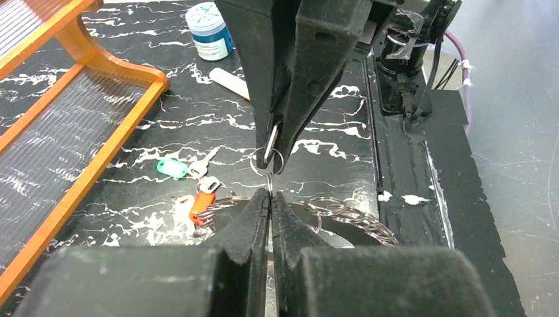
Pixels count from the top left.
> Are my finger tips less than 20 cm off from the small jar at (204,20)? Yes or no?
no
